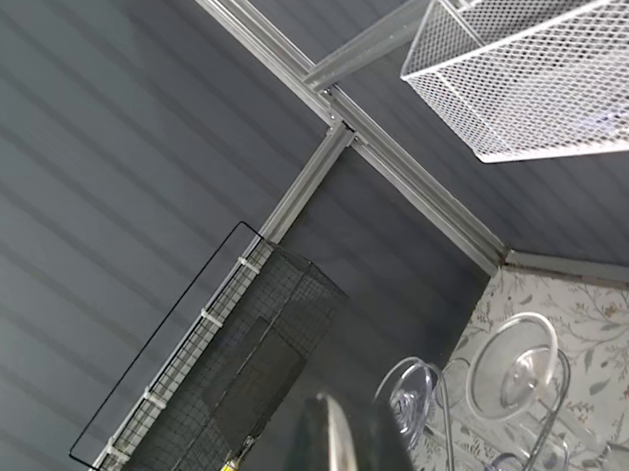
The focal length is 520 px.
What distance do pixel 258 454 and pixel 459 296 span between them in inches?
16.76

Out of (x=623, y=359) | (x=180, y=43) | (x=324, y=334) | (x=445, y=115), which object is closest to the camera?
(x=445, y=115)

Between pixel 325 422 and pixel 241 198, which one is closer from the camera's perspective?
pixel 325 422

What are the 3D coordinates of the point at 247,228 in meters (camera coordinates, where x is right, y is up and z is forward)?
(-0.105, 0.017, 0.848)

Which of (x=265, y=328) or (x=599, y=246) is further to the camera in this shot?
(x=265, y=328)

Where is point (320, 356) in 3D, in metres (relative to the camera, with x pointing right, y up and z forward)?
(0.014, -0.178, 0.904)

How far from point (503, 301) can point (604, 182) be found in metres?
0.326

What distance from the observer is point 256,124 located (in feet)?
2.773

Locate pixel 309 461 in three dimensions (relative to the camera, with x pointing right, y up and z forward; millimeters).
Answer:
(0, -30, 83)

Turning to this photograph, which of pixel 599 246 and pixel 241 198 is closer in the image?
pixel 599 246

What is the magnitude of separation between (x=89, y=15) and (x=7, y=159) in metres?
0.224

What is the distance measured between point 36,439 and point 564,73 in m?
0.783

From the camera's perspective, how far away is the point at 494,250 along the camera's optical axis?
0.977m

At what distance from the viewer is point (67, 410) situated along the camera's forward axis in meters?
0.787

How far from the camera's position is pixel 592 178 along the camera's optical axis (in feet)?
1.992

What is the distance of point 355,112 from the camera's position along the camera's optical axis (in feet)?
2.832

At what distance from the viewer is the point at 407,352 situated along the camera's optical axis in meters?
0.956

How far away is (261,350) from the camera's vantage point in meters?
0.790

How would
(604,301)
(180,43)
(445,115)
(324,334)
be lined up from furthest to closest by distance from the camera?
1. (324,334)
2. (180,43)
3. (604,301)
4. (445,115)

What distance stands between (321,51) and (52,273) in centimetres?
48.7

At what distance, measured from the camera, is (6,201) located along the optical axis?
2.429 feet

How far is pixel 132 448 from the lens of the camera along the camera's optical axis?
31.29 inches

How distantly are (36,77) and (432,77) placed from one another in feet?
2.001
